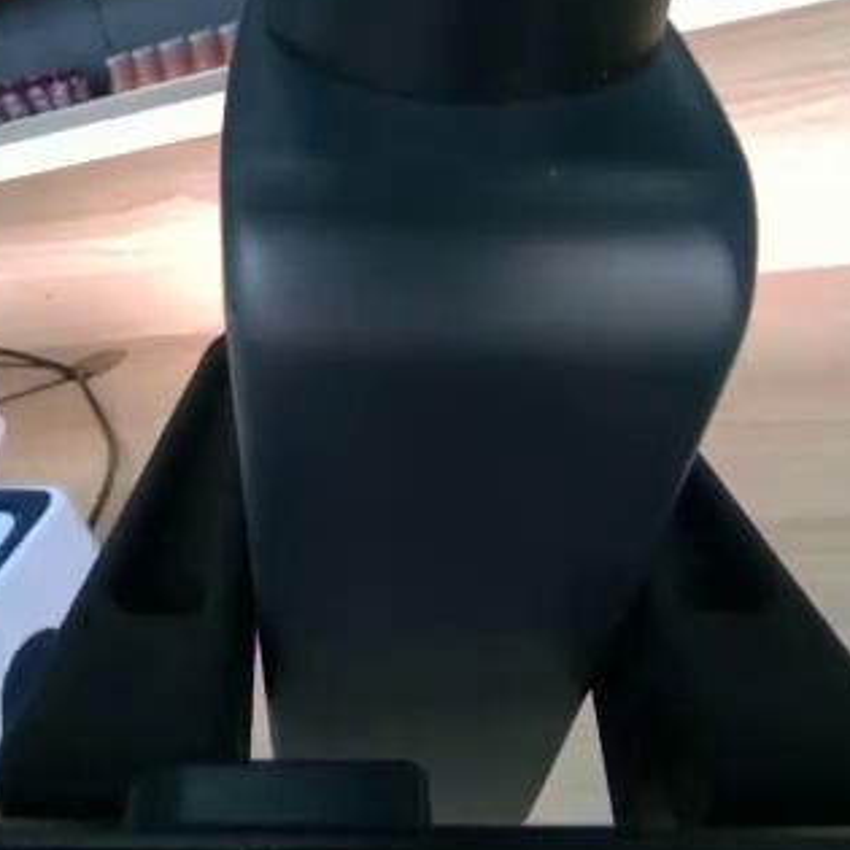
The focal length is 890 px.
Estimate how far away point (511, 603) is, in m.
0.079
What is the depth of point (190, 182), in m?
0.597
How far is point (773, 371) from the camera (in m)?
0.411
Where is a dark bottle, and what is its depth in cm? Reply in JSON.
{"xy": [489, 201], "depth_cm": 5.5}
